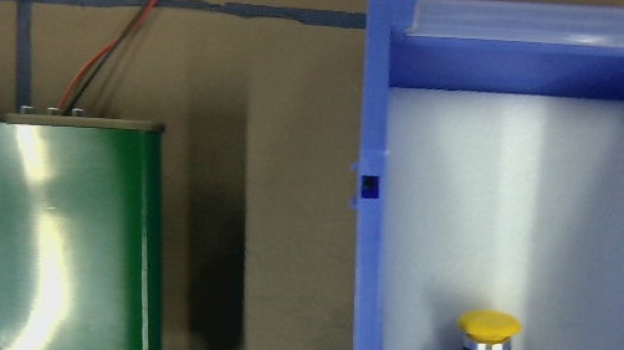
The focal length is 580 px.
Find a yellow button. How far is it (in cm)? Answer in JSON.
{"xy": [482, 325], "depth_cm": 36.0}
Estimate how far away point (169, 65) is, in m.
0.384
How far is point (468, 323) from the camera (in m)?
0.365
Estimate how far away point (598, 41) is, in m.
0.318
